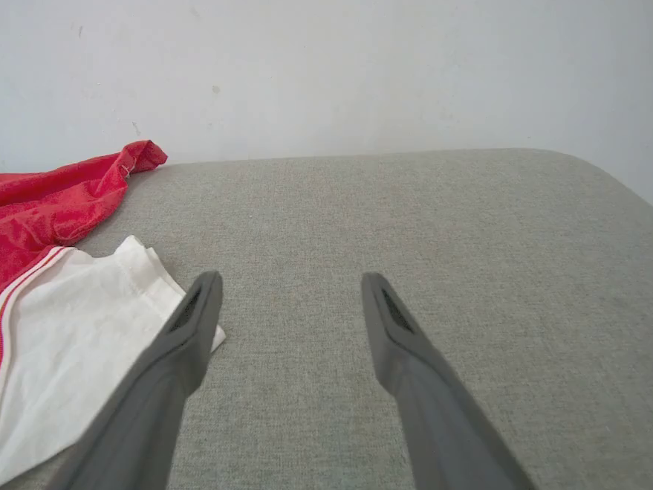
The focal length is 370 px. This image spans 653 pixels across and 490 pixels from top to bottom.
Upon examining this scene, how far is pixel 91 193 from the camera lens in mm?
332

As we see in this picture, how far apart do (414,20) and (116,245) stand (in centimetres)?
40.9

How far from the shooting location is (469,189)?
363mm

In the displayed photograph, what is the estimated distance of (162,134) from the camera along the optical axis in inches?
20.20

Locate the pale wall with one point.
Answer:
[296, 58]

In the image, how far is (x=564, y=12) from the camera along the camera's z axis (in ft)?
1.45

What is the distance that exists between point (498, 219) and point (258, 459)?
26.6 centimetres

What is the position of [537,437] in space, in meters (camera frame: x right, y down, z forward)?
(0.100, 0.091, 0.174)

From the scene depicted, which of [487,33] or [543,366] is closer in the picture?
[543,366]

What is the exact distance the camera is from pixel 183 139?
51.8 cm

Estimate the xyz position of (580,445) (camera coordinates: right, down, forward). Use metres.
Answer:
(0.119, 0.094, 0.171)

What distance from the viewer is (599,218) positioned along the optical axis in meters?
0.33

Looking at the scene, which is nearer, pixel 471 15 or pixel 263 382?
pixel 263 382

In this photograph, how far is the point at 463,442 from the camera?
0.216 feet

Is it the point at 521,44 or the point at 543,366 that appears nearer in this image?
the point at 543,366

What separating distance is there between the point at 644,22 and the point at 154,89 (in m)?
0.60

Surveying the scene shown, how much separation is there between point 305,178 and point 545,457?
0.955 ft

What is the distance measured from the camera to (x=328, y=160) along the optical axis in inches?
16.10
